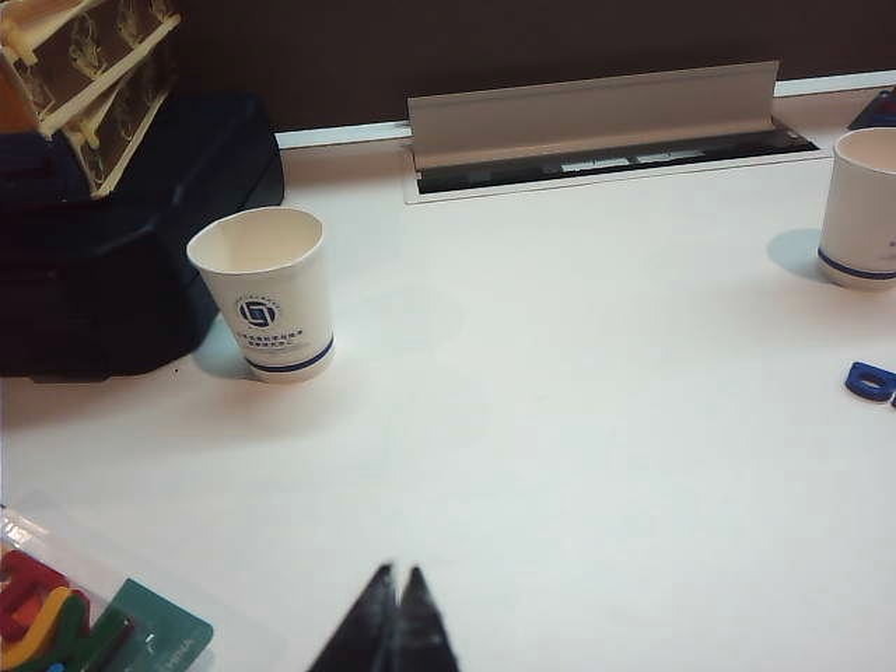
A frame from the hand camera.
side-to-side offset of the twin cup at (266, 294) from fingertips Left 9.4 centimetres.
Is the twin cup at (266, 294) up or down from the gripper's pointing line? Down.
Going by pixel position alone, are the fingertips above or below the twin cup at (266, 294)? Below.
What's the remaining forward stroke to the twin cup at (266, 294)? 23.7 centimetres.
